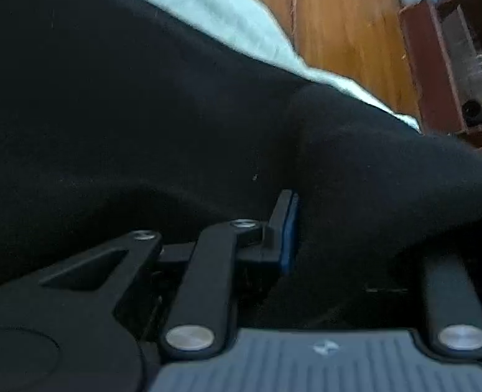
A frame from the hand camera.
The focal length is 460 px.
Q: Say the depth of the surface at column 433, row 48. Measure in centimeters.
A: 97.7 cm
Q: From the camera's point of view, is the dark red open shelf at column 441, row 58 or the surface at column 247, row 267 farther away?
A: the dark red open shelf at column 441, row 58
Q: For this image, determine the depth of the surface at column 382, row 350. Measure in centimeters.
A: 6.3 cm
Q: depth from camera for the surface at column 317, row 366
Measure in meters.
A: 0.061 m
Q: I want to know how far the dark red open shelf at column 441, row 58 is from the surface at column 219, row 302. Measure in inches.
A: 41.0 in
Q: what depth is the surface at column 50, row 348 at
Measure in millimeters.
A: 65 mm
